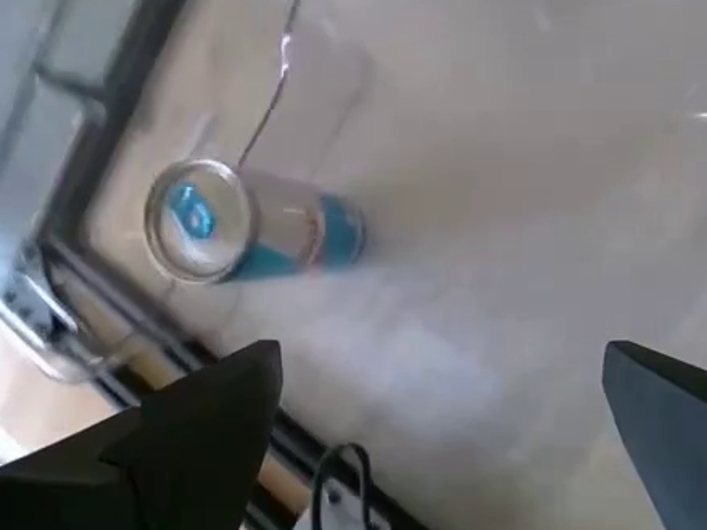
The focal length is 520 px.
How far in front of the tool tip does the slim blue-and-silver can at [247, 231] sit along the tool axis, ignoring sideways offset? No need to be exact. -> Only counting the approach direction, the slim blue-and-silver can at [247, 231] is forward of the fingertip plane by 105 millimetres.
Shift needed to aim at the slim blue-and-silver can at [247, 231], excluding any forward motion? No need to be exact. -> In its own frame, the gripper should go toward the slim blue-and-silver can at [247, 231] by 73 millimetres left and 1 millimetre up.
